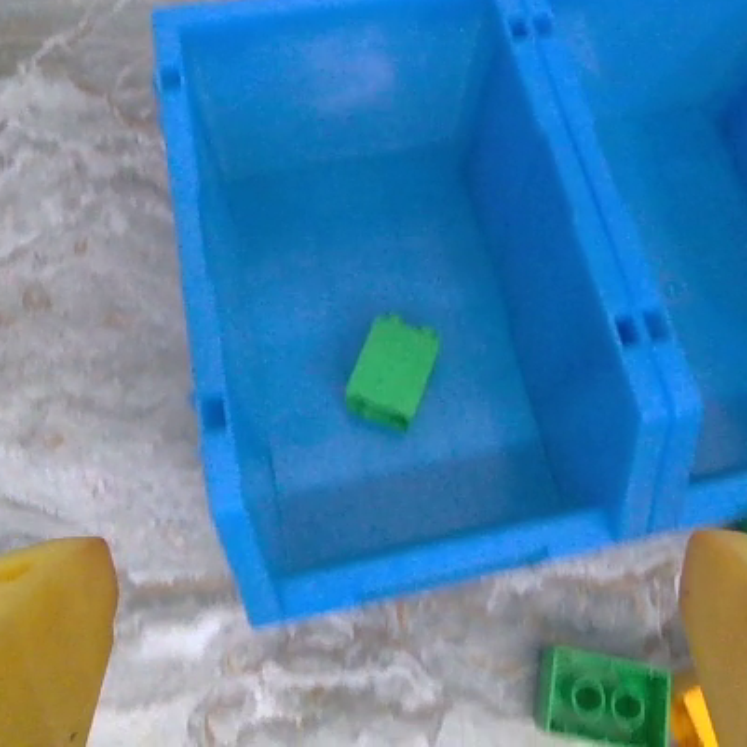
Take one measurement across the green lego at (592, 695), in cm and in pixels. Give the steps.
Physical size ~ 5.2 cm
Edge pixels: (538, 685), (670, 711)
Apparent size = sqrt((670 - 538)**2 + (711 - 685)**2) = 135 px
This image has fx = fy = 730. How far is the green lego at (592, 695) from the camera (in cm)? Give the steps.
Depth = focal length * physical size / apparent size = 730 * 5.2 / 135 = 28.1 cm
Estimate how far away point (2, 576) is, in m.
0.079
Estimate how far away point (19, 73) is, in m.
0.415
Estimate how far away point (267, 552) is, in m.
0.254
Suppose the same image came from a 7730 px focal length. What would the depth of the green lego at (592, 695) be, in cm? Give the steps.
Depth = focal length * physical size / apparent size = 7730 * 5.2 / 135 = 297.7 cm
